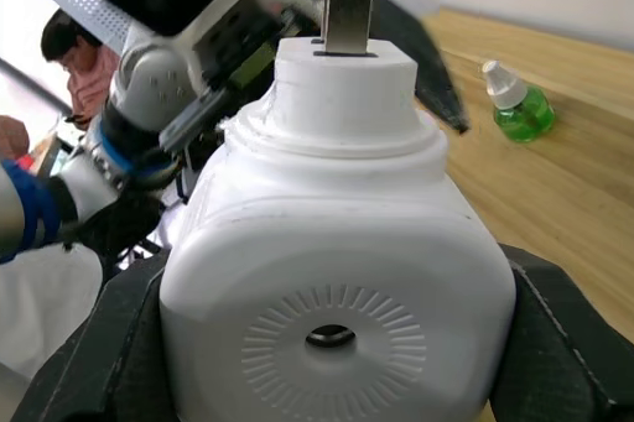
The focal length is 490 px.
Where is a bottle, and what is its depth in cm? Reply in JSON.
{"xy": [524, 116], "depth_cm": 43.8}
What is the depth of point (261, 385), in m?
0.082
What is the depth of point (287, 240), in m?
0.069
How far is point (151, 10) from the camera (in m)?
0.167
